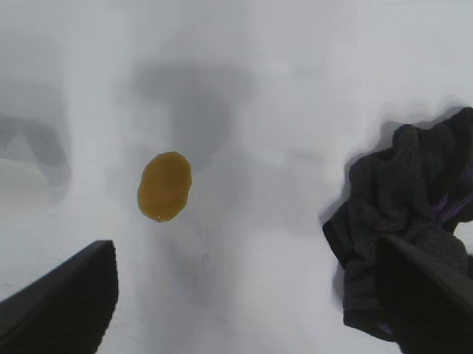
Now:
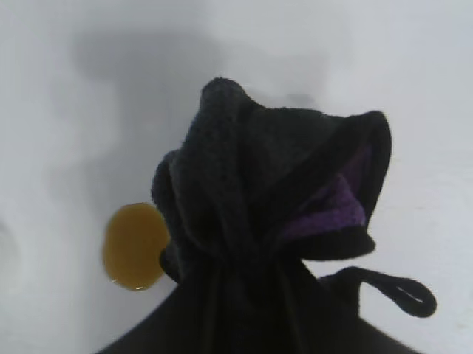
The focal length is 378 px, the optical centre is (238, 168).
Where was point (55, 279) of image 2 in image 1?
[81, 212]
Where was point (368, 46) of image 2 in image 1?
[313, 20]
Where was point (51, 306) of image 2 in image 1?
[77, 234]
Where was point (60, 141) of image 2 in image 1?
[86, 107]
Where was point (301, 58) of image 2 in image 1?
[264, 33]
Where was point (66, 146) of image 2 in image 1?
[90, 110]
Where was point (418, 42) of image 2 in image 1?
[350, 15]
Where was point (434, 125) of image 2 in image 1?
[362, 77]
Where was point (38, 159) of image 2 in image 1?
[70, 121]
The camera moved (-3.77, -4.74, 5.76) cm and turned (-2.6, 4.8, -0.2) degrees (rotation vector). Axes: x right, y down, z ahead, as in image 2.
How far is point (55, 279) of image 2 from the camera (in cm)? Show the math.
Match in image 1: (81, 212)
Lens distortion: small
Corrected for the turn = (81, 212) rotated by (2.6, -4.8, 0.2) degrees = (43, 195)
Disparity in y = 195 - 279 = -84 px
Pixels from centre = 195 - 168 = 27 px
Depth = (focal length * move down - pixels from centre * move ahead) / disparity = (378 * (-4.74) - 27 * 5.76) / (-84) = (-1791.72 - 155.52) / (-84) = -1947.24 / (-84) = 23.2 cm
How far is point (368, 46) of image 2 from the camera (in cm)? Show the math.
Match in image 1: (313, 20)
Lens distortion: small
Corrected for the turn = (313, 20) rotated by (2.6, -4.8, 0.2) degrees = (282, 2)
Disparity in x = 282 - 368 = -86 px
Pixels from centre = 282 - 238 = 44 px
Depth = (focal length * move right - pixels from centre * move ahead) / disparity = (378 * (-3.77) - 44 * 5.76) / (-86) = (-1425.06 - 253.44) / (-86) = -1678.5 / (-86) = 19.5 cm
